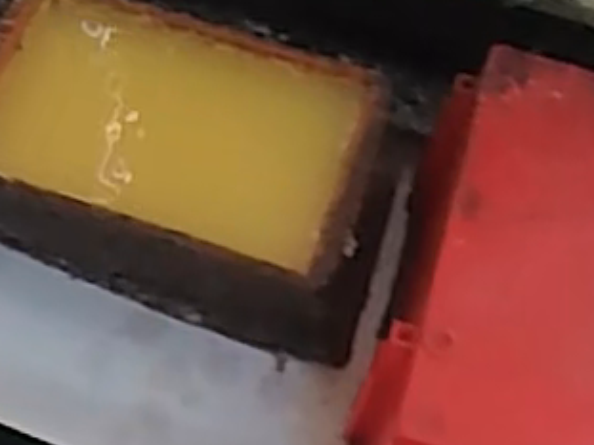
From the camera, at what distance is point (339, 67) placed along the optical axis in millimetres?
612

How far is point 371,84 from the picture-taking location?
61.2cm

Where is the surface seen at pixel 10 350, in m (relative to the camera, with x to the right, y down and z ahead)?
(-0.142, 0.063, 0.576)

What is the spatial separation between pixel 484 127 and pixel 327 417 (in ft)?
0.54

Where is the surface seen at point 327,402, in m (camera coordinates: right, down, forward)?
(0.015, 0.090, 0.594)

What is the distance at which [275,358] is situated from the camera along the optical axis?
594 millimetres

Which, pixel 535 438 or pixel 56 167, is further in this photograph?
pixel 56 167

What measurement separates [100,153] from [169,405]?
6.33 inches

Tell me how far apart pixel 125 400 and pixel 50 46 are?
0.654 feet

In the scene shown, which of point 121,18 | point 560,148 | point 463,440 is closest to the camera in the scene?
point 463,440

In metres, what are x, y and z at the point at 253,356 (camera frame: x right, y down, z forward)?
(-0.022, 0.067, 0.593)

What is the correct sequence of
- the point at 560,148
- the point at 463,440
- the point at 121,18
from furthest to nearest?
1. the point at 121,18
2. the point at 560,148
3. the point at 463,440

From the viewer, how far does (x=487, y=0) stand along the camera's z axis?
63.4 centimetres

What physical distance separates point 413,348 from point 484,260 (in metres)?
0.05

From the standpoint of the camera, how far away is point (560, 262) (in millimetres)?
510

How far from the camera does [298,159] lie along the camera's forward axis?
636mm

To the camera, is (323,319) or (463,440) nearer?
(463,440)

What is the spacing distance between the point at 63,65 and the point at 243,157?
11.0cm

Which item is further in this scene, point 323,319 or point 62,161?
point 62,161

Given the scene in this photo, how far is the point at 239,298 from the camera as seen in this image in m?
0.59

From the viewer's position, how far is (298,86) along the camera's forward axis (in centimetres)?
61.8

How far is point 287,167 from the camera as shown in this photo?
63.9 cm

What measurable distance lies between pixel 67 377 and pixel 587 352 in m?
0.24
